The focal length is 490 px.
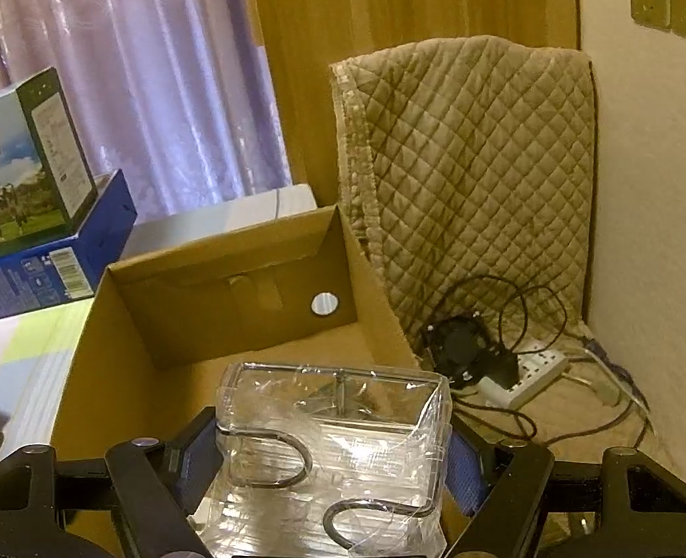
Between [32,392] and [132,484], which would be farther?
[32,392]

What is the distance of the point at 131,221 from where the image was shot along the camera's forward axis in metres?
0.725

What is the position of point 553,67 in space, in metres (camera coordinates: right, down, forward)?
(0.310, -0.312, 0.647)

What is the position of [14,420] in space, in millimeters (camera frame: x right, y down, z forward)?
(-340, 144, 424)

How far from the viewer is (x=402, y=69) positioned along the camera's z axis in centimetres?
63.4

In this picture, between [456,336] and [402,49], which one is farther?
[456,336]

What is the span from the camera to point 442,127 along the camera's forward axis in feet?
2.199

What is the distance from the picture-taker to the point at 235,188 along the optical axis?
1.557m

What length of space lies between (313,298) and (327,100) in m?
0.360

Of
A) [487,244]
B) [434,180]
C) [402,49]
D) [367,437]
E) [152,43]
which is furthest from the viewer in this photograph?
[152,43]

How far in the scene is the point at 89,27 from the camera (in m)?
1.224

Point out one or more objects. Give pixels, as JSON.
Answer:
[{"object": "clear plastic container", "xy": [337, 439]}]

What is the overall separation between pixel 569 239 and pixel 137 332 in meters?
0.672

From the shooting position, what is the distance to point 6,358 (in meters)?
0.509

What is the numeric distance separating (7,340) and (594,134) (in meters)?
0.902

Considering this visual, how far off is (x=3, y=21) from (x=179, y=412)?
1439 mm

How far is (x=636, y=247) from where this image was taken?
0.668 meters

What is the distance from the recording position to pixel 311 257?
16.68 inches
